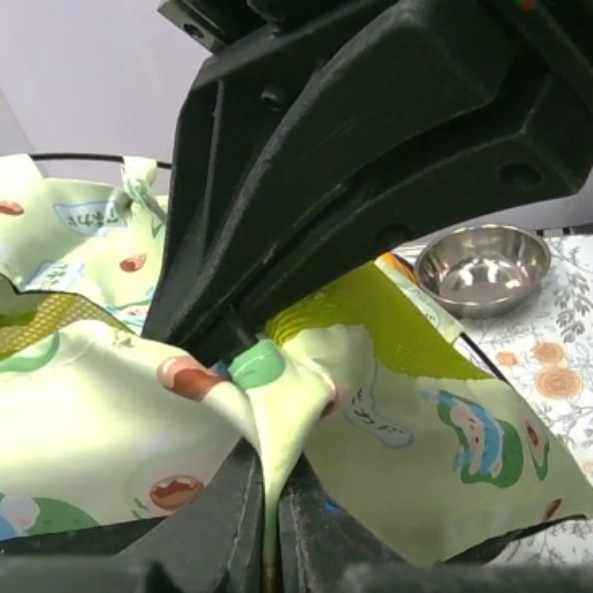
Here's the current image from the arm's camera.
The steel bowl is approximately 13.7 cm in width.
